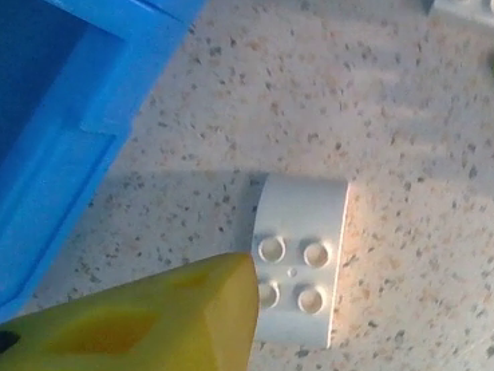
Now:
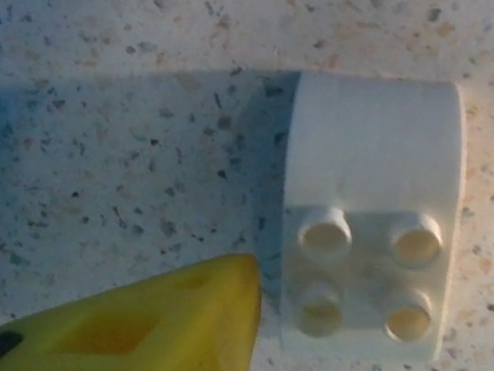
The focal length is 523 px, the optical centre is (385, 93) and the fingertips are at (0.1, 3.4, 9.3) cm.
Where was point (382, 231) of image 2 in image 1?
[301, 249]
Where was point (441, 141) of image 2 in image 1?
[335, 204]
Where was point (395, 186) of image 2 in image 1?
[310, 225]
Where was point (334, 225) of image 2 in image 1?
[277, 243]
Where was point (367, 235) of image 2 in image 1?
[293, 251]
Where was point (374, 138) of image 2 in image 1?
[301, 203]
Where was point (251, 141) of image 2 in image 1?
[239, 210]
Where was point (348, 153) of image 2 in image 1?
[288, 208]
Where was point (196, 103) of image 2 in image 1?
[212, 188]
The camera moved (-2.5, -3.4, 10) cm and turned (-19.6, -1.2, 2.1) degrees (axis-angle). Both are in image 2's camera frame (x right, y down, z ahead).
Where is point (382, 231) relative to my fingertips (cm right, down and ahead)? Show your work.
Same point in image 1: (301, 249)
Lens distortion: small
Without the rotation = (301, 249) rotated by (19.6, 1.2, -2.1) degrees = (318, 68)
Parallax in y = 68 − 231 = -163 px
Pixels from centre = 68 − 93 = -25 px
Depth = (focal length × move down − pixels from centre × move ahead) / parallax = (523 × (-3.4) − (-25) × 10) / (-163) = (-1778.2 − (-250)) / (-163) = -1528.2 / (-163) = 9.4 cm
Right of the camera = (x − centre x) × depth / focal length = (382 − 385) × 9.4 / 523 = -0.1 cm
Down from the camera = (y − centre y) × depth / focal length = (231 − 93) × 9.4 / 523 = 2.5 cm
From the fingertips = (right, down, depth) − fingertips = (-0.1, 2.5, 9.4) − (0.1, 3.4, 9.3) = (-0.2, -0.9, 0.1) cm
Between the fingers? yes
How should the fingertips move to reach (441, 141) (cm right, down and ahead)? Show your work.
Same point in image 1: (335, 204)
Lens distortion: small
Without the rotation = (335, 204) rotated by (19.6, 1.2, -2.1) degrees = (347, 25)
Parallax in y = 25 − 141 = -116 px
Pixels from centre = 25 − 93 = -68 px
Depth = (focal length × move down − pixels from centre × move ahead) / parallax = (523 × (-3.4) − (-68) × 10) / (-116) = (-1778.2 − (-680)) / (-116) = -1098.2 / (-116) = 9.5 cm
Right of the camera = (x − centre x) × depth / focal length = (441 − 385) × 9.5 / 523 = 1.0 cm
Down from the camera = (y − centre y) × depth / focal length = (141 − 93) × 9.5 / 523 = 0.9 cm
From the fingertips = (right, down, depth) − fingertips = (1.0, 0.9, 9.5) − (0.1, 3.4, 9.3) = (0.9, -2.5, 0.2) cm
Between the fingers? no
